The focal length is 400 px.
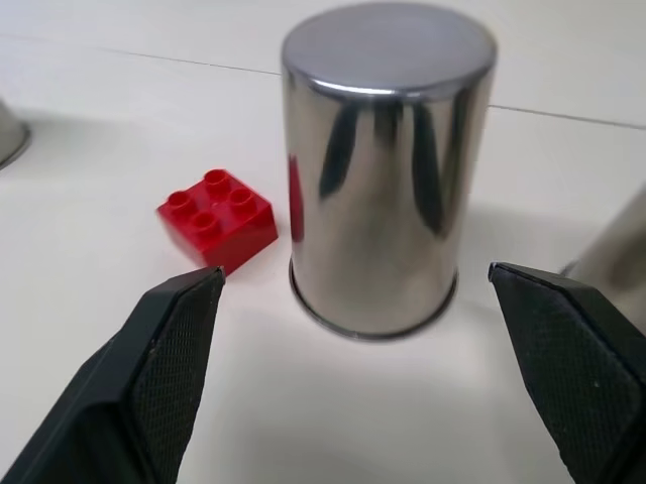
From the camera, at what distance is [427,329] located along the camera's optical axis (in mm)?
130

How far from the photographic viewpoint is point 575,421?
0.225ft

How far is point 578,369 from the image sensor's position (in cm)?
6.8

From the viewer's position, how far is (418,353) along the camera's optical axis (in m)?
0.124

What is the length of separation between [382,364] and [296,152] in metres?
0.069

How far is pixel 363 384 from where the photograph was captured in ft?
0.384

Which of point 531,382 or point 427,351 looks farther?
point 427,351

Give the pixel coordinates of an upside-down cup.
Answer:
(381,170)

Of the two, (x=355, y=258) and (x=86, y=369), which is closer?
(x=86, y=369)

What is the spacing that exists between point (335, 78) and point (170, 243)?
110 millimetres

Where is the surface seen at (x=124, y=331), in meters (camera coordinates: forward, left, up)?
(0.067, 0.032, -0.015)

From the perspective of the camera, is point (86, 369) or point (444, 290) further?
point (444, 290)

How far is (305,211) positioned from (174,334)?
53mm

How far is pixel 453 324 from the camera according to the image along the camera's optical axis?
5.08 inches

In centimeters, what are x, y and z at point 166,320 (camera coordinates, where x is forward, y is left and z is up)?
(6.9, 2.6, -1.4)

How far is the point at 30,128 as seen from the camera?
0.226 meters

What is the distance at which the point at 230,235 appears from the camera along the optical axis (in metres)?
0.142

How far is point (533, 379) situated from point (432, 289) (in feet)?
0.149
